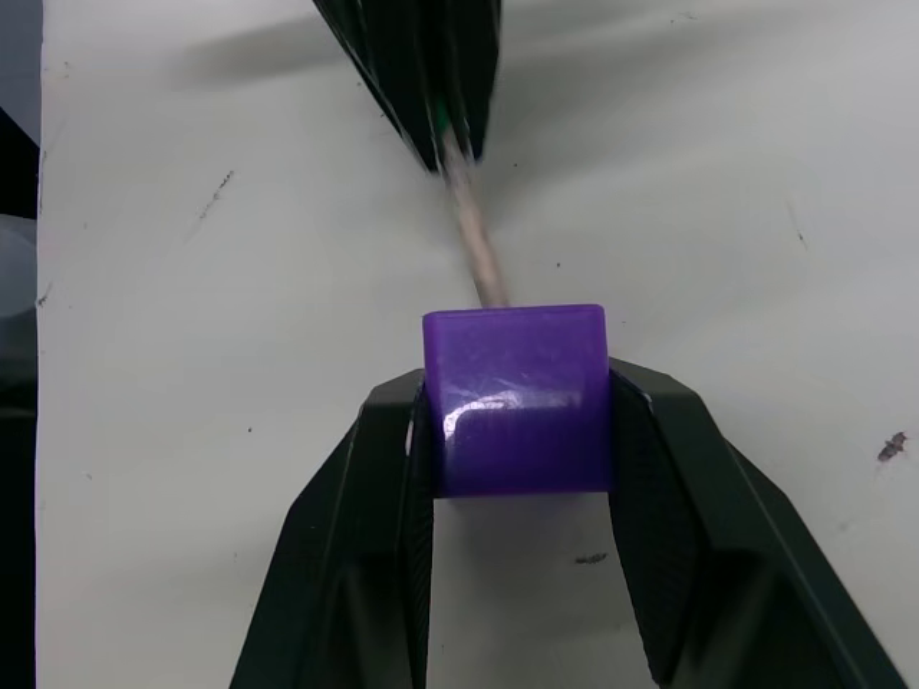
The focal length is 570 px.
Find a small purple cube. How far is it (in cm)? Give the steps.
Position in the image: (516, 398)
Opposite edges: (514, 307), (522, 492)
Size in the image = √((522 − 514)² + (492 − 307)²) = 185 px
Real size ≈ 2.7 cm
Depth = focal length × real size / size in the image = 570 × 2.7 / 185 = 8.3 cm
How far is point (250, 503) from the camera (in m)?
0.11
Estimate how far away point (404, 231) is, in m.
0.12
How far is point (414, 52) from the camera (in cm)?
8.6
